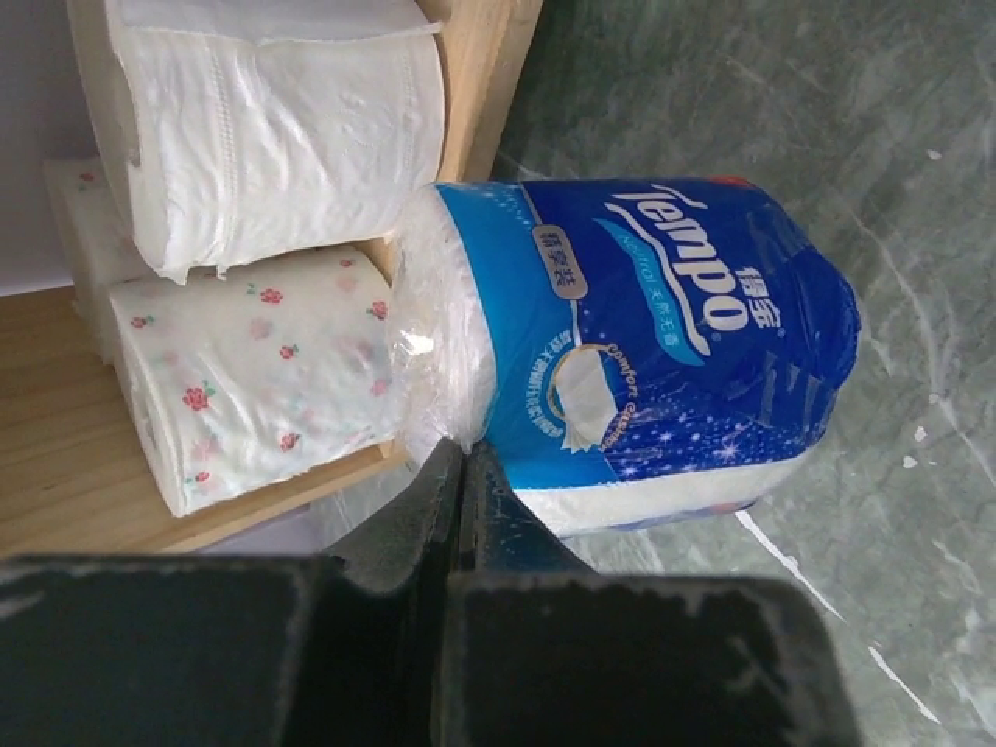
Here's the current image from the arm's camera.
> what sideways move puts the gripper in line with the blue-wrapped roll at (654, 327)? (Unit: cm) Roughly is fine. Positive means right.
3
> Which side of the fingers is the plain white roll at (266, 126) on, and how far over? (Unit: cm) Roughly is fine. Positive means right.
-7
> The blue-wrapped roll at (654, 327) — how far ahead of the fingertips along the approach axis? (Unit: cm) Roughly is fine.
1
